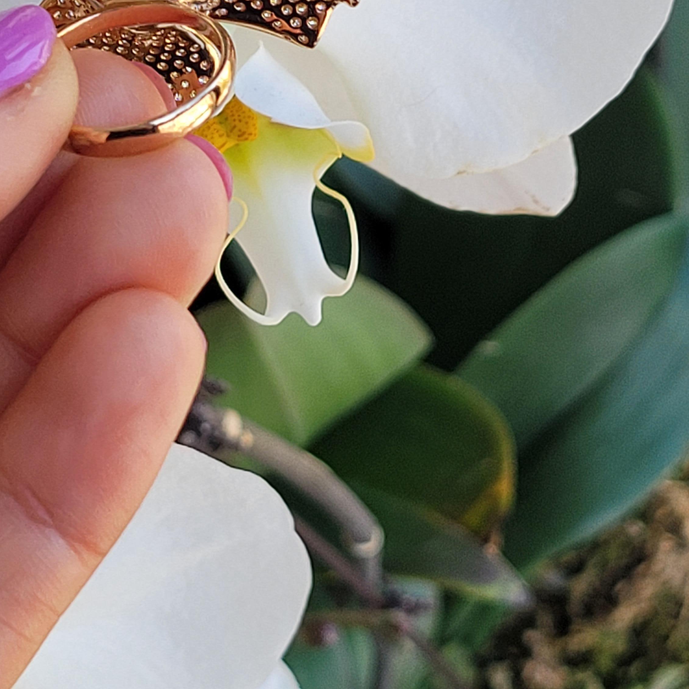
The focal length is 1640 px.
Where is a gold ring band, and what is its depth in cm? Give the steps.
Location: (179, 114)
Edges: (114, 155), (188, 9)
Size in the image = √((188 - 114)² + (155 - 9)²) = 164 px
Real size ≈ 1.6 cm
Distance = focal length × real size / size in the image = 1640 × 1.6 / 164 = 16.0 cm
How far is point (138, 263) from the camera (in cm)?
17.0
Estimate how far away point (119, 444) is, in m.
0.166
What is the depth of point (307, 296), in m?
0.176
